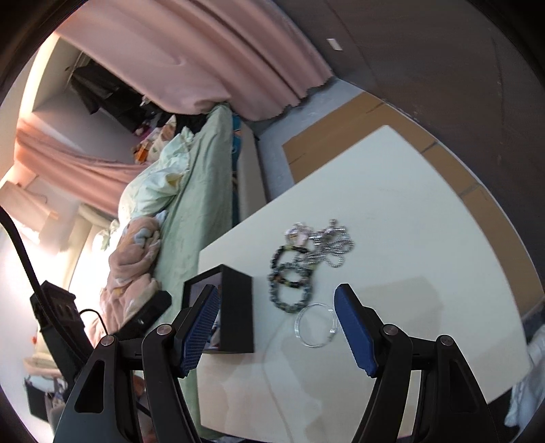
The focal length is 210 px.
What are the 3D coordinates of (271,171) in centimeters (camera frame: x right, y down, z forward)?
(-2.4, -37.6, 122.2)

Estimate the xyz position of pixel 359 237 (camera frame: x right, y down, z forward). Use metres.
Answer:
(0.093, 0.003, 0.220)

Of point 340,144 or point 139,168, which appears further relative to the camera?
point 139,168

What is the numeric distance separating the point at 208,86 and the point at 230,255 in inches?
52.50

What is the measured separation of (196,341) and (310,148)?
1.142 meters

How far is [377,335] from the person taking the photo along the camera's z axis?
70 millimetres

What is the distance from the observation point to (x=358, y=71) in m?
0.837

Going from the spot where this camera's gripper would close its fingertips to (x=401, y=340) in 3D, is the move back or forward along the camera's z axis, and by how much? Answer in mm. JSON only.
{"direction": "back", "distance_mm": 66}

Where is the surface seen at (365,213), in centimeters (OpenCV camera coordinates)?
(10.4, -2.4, 22.6)

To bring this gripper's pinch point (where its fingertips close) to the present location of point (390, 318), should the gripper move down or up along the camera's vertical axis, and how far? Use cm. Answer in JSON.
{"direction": "down", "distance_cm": 4.1}

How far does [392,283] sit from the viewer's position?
174 millimetres

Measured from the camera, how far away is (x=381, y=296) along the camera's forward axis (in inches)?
6.94

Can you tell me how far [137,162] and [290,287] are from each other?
77.87 inches

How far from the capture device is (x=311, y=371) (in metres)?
0.185

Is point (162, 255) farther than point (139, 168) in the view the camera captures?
No

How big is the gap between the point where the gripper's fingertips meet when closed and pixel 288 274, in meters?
0.136

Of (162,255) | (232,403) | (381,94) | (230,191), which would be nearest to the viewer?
(232,403)

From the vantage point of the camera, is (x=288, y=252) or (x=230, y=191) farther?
(x=230, y=191)

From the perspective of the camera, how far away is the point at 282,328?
9.16 inches

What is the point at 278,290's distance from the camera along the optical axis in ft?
0.860

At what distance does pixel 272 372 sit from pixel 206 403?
0.152m

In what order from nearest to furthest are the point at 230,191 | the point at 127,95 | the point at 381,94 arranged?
1. the point at 230,191
2. the point at 381,94
3. the point at 127,95

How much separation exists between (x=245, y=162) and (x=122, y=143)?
1.844 m

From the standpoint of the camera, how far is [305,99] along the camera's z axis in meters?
1.387

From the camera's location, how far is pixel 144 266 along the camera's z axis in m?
0.555

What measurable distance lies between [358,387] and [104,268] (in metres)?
2.015

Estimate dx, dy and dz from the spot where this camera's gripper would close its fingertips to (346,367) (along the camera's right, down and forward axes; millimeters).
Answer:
(68, 92, 35)
